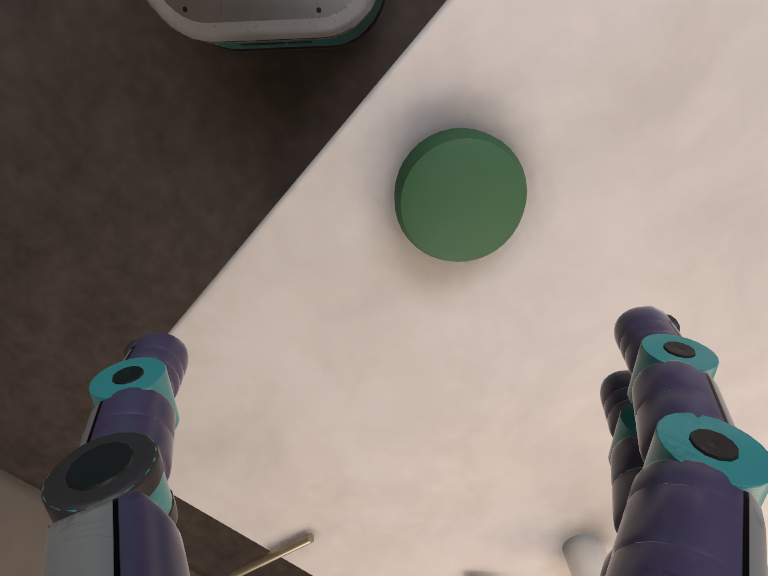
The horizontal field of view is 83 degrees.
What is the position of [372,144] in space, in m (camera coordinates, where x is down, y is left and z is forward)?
(-0.121, 0.010, 0.364)

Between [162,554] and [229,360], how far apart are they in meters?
0.419

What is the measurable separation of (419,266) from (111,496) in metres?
0.354

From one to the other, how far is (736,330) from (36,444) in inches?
77.79

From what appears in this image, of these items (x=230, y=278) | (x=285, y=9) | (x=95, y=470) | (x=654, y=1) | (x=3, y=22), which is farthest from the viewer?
(x=3, y=22)

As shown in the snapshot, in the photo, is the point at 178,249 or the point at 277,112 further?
the point at 178,249

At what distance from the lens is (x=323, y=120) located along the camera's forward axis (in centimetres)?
106.0

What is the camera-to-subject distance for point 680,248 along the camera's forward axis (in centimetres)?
39.7

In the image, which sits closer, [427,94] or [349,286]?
[427,94]

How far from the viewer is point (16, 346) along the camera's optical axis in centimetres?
134.9

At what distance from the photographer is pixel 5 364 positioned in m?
1.378

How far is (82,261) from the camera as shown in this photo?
4.023 feet

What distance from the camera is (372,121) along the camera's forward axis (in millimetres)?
357

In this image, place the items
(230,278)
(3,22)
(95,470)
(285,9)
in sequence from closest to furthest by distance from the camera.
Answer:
(95,470) → (230,278) → (285,9) → (3,22)

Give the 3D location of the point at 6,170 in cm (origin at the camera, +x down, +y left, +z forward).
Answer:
(-30.6, 98.3, 112.5)

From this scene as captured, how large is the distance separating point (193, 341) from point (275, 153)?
2.498 feet

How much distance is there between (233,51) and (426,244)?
906 millimetres

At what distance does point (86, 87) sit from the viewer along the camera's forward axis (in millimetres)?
1039

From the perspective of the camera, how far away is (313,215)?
1.282ft

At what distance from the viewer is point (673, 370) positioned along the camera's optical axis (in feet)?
0.268

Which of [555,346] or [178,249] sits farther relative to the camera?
[178,249]

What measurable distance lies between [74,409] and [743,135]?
5.920 feet

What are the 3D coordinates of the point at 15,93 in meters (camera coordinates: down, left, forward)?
(-0.472, 0.894, 1.048)
